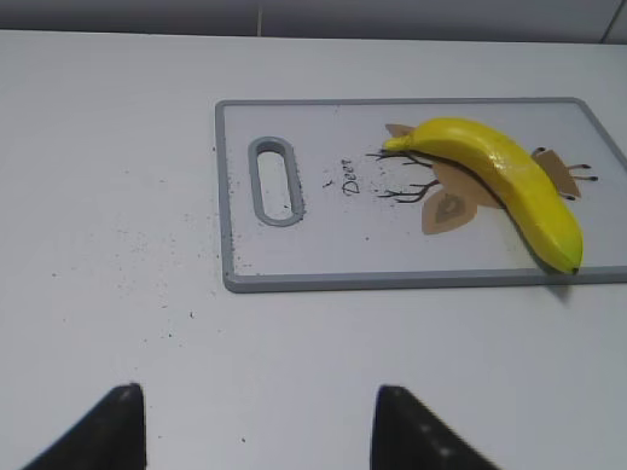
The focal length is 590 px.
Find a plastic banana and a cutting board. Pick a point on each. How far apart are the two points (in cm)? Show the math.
Plastic banana: at (464, 141), depth: about 49.6 cm
Cutting board: at (348, 218), depth: about 47.4 cm
Difference across the image: about 11.9 cm
Depth difference = 49.6 - 47.4 = 2.2 cm
Distance = sqrt(difference across the image^2 + depth difference^2) = sqrt(11.9^2 + 2.2^2) = 12.1 cm
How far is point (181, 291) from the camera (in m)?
0.428
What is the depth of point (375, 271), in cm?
44.0
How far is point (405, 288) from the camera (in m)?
0.438
